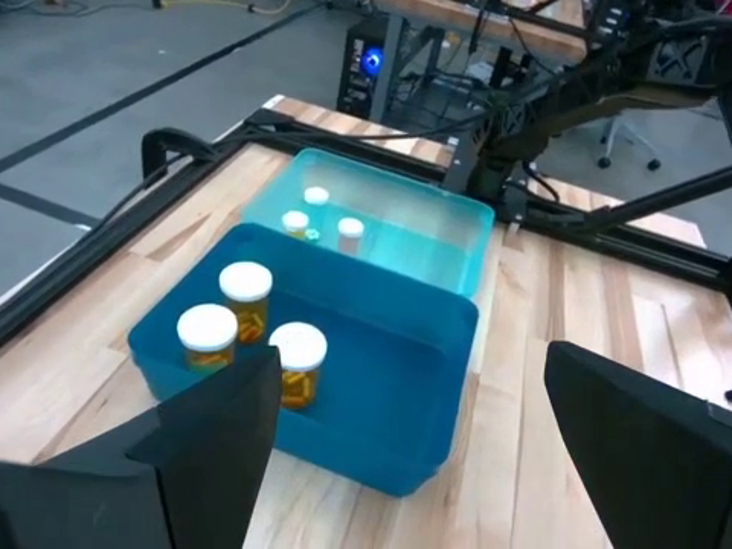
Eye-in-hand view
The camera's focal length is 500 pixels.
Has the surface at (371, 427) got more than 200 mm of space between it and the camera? Yes.
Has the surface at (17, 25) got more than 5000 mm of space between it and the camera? No.
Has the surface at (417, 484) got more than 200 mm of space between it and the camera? Yes.
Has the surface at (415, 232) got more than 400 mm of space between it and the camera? Yes.
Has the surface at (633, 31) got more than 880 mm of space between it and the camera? No.
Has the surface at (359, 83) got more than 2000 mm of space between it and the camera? Yes.
